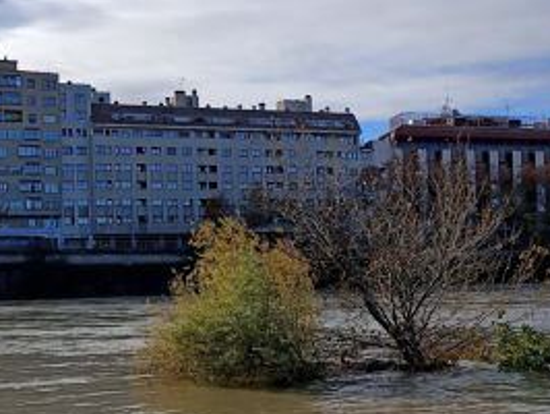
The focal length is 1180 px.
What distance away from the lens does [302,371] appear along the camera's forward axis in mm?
22915

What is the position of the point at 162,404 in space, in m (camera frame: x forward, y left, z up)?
(20.35, 1.95, -3.44)

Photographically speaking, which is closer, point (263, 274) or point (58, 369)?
point (263, 274)

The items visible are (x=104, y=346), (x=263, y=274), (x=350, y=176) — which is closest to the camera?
(x=263, y=274)

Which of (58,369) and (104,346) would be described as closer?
(58,369)

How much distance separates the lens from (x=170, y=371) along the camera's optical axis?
78.7 feet

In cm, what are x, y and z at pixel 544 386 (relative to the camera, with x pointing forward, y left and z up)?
(2263, -505, -337)

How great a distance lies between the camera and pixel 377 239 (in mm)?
24186

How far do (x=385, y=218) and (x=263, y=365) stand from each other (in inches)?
163

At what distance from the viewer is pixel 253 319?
22.3 meters

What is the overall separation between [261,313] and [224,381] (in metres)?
1.55

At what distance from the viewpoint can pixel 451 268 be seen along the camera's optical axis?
2411cm

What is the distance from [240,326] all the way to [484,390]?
460 centimetres

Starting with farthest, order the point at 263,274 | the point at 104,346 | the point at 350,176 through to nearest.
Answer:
the point at 104,346 > the point at 350,176 > the point at 263,274

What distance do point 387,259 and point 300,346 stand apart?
8.33 ft

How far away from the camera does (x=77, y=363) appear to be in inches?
1156

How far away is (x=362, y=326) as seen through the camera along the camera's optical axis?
98.1 ft

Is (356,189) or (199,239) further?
(356,189)

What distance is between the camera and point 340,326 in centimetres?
2891

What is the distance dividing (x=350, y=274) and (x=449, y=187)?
9.11 ft

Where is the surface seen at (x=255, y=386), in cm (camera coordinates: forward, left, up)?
(2256, 38, -343)

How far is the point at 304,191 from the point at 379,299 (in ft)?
9.22

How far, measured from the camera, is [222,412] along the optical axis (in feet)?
62.6
